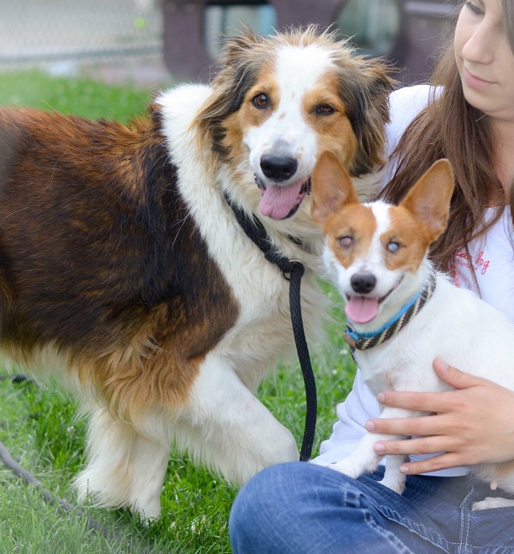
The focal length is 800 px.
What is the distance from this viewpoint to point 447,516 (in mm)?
2125

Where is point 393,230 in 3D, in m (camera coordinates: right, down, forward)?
(0.31, -0.11, 1.84)

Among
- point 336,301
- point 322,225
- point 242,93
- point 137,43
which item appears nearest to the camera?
point 322,225

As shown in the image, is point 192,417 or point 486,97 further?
point 192,417

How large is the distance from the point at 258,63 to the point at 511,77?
2.72 ft

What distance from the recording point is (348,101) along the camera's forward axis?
8.62 feet

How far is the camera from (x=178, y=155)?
9.05 ft

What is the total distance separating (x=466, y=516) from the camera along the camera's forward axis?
2.12 m

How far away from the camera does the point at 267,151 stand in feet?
7.83

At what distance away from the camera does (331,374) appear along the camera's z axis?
151 inches

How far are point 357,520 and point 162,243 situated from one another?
3.84ft

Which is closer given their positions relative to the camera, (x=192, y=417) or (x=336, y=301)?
(x=192, y=417)

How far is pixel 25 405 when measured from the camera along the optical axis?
12.0 feet

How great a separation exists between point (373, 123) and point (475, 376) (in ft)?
3.28

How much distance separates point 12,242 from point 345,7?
6057 millimetres

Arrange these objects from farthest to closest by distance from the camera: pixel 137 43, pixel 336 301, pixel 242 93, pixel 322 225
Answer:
pixel 137 43 → pixel 336 301 → pixel 242 93 → pixel 322 225

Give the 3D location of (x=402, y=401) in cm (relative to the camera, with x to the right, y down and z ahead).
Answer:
(36, 31, 198)

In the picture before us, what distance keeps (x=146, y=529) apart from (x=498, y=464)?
1322 mm

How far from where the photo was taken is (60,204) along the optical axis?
275 centimetres

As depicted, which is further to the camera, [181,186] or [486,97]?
[181,186]

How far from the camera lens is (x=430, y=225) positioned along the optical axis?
189 centimetres

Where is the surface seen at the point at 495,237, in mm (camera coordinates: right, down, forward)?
(711, -119, 2373)

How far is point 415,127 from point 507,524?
1286 millimetres
